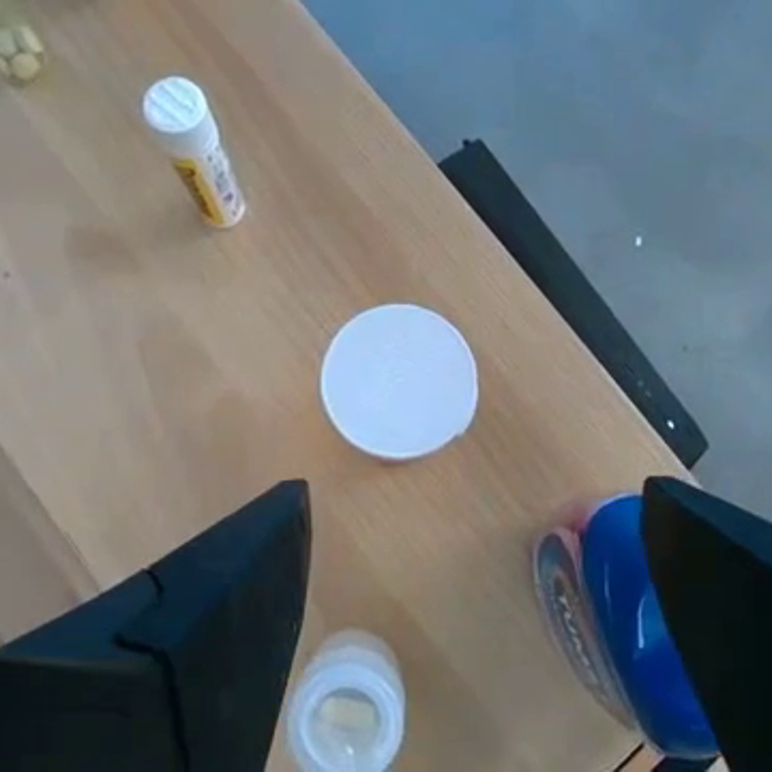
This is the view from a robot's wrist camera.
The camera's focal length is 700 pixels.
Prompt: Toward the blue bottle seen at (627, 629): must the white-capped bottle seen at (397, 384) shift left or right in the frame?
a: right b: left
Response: a: right

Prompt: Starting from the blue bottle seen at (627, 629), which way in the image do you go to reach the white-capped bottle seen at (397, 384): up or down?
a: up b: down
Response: a: up

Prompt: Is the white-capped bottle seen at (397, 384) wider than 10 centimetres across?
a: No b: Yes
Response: a: No

